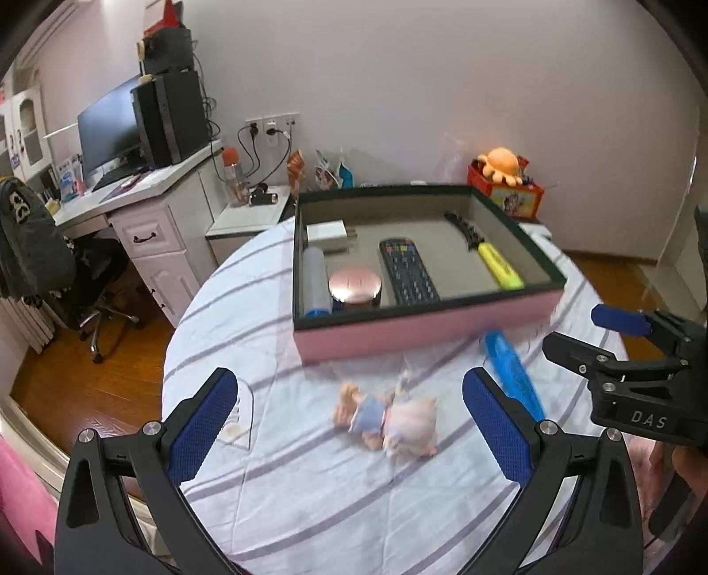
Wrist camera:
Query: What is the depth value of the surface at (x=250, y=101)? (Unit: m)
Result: 0.919 meters
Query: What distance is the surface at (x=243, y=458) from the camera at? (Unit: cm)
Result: 17.1 centimeters
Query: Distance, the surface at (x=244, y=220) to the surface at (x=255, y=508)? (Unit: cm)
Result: 101.3 centimeters
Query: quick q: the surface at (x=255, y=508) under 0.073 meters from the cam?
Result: No
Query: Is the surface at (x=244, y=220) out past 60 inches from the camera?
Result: No
